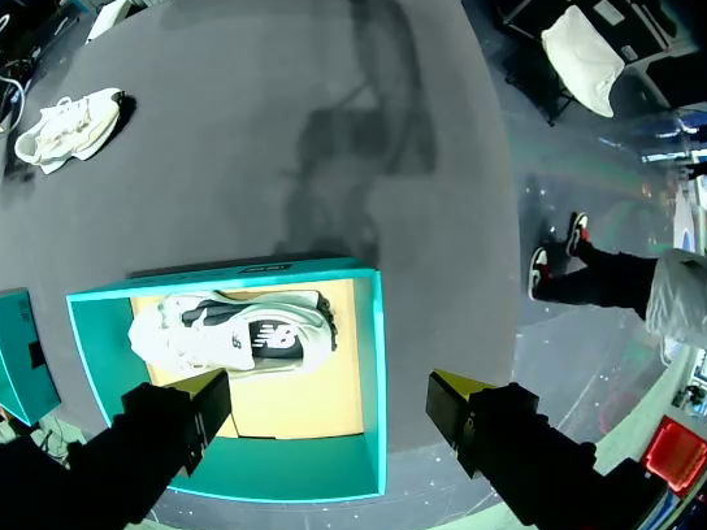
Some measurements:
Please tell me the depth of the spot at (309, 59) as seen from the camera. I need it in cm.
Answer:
The camera is 33.4cm from the spot at (309, 59).
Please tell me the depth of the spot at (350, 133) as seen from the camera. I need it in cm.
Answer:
The camera is 35.5cm from the spot at (350, 133).
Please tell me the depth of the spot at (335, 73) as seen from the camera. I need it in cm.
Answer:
The camera is 34.2cm from the spot at (335, 73).
